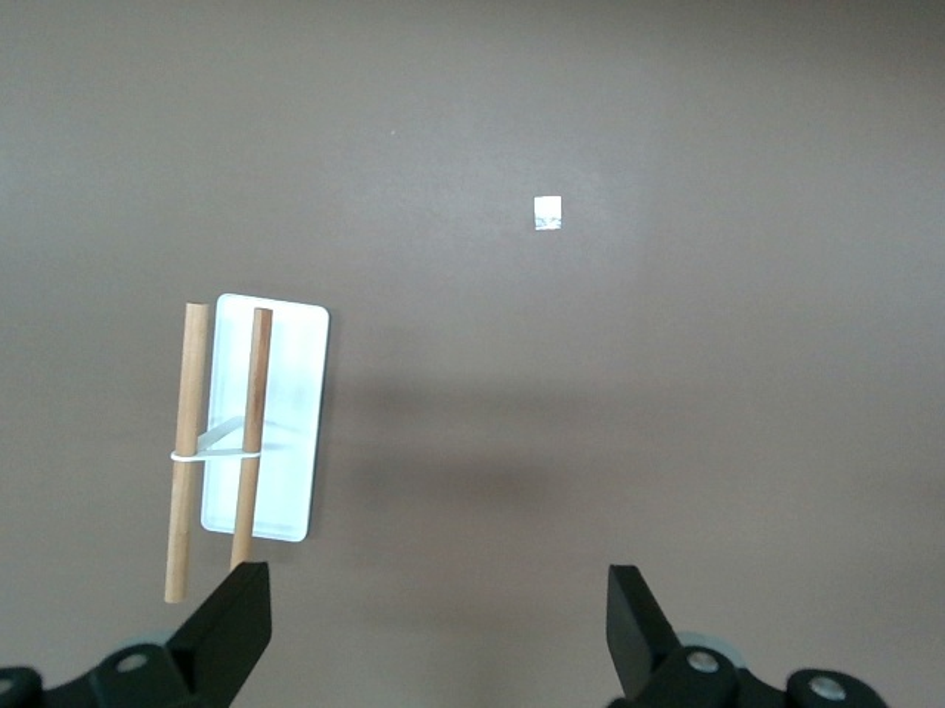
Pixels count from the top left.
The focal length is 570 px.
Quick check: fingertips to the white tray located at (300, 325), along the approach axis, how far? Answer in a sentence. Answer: The remaining forward travel before the fingers are even with the white tray located at (300, 325) is 39.1 cm.
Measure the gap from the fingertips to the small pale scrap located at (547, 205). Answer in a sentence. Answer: From the fingertips, the distance to the small pale scrap located at (547, 205) comes to 43.8 cm.
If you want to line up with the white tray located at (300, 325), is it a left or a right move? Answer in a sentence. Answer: Measured against the claw, the white tray located at (300, 325) lies left.
